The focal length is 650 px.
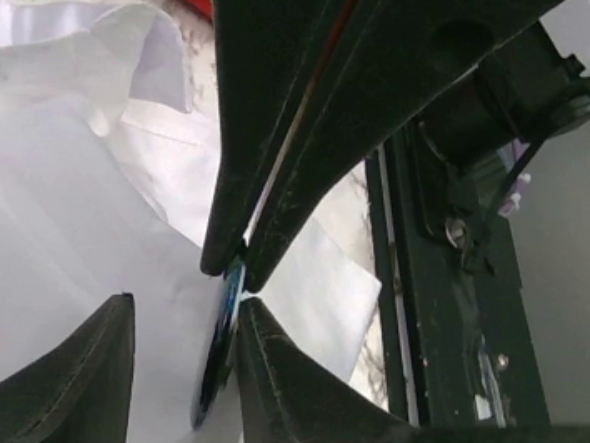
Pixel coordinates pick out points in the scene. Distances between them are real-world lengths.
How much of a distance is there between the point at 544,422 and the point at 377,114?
1.474ft

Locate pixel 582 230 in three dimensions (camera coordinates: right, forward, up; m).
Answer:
(0.273, 0.662, -0.009)

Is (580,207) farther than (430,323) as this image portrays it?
Yes

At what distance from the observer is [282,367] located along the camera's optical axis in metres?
0.100

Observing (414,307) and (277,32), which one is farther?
(414,307)

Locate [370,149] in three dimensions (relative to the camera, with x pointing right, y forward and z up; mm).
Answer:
(12, 105, 11)

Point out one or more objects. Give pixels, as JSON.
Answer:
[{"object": "brooch", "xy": [215, 363]}]

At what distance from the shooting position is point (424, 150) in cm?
52.9

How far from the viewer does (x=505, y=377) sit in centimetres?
47.9

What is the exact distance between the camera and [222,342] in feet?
0.465

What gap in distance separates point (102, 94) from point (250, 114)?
21.4 centimetres

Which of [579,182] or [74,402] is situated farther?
[579,182]

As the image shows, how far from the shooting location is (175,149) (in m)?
0.349

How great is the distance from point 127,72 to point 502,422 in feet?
1.096

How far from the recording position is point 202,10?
43.0 centimetres

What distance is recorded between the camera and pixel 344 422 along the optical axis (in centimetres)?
7.9

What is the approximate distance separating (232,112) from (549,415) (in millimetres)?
463

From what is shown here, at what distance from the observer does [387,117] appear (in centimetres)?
9.8
